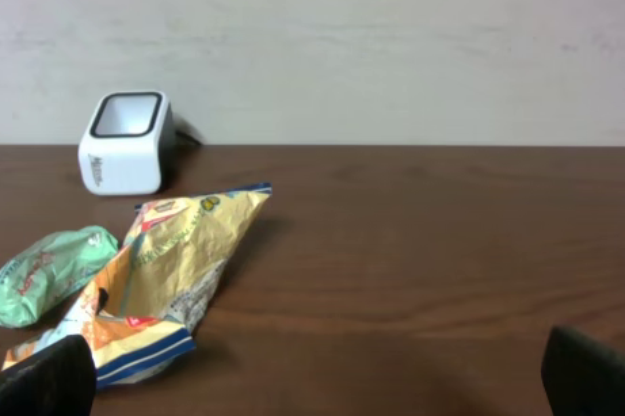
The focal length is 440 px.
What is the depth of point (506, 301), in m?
0.34
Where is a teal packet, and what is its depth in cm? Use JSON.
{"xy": [42, 275], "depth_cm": 32.9}
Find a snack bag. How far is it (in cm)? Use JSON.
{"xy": [157, 297], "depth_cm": 32.5}
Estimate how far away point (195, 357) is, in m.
0.30
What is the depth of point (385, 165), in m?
0.55
